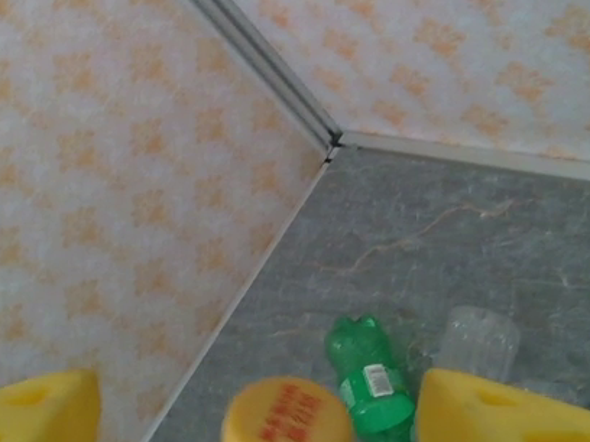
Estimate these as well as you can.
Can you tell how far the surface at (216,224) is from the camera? 81.0 cm
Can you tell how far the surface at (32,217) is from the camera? 64.7 cm
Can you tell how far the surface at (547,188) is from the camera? 59.1 cm
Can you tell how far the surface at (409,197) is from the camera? 69.5 cm
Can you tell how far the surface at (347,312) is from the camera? 65.4 cm
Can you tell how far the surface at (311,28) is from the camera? 67.7 cm
